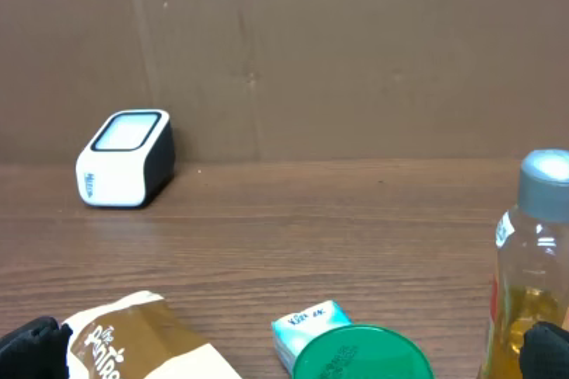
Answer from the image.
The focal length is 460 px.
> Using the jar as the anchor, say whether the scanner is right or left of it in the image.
Left
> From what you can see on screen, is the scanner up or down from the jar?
Up
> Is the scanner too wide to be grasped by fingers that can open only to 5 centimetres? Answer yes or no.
Yes
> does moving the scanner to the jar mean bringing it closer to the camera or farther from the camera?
Closer
